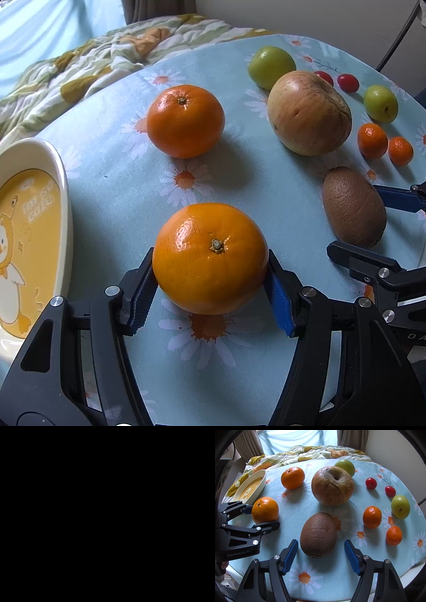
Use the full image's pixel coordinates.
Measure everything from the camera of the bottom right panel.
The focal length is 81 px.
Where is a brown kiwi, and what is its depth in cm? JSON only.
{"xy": [318, 534], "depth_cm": 9.5}
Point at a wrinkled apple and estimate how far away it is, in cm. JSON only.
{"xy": [332, 487], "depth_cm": 10.0}
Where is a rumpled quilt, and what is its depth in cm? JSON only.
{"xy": [307, 455], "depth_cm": 67.1}
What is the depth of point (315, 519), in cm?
10.8
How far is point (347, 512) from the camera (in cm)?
14.4
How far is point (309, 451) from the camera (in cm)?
71.9
